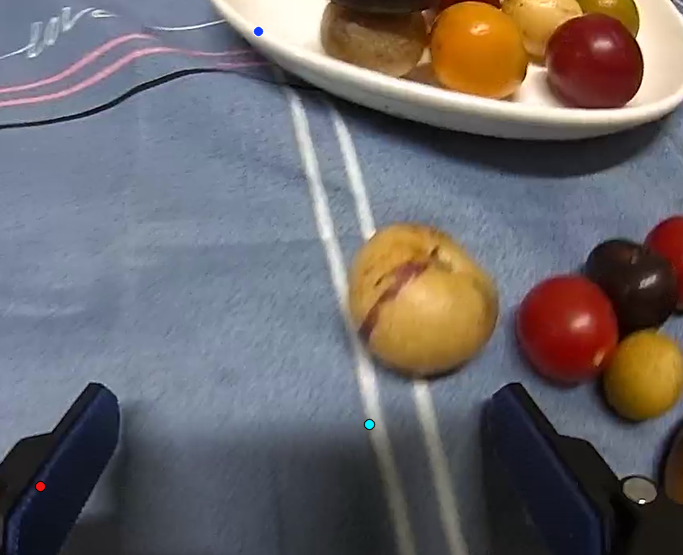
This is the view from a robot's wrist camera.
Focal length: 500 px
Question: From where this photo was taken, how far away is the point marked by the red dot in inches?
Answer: The camera is 2.8 in from the point marked by the red dot.

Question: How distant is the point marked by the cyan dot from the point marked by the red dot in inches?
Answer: Just about 3.2 in.

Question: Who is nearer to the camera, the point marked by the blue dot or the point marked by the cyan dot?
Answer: The point marked by the cyan dot is nearer.

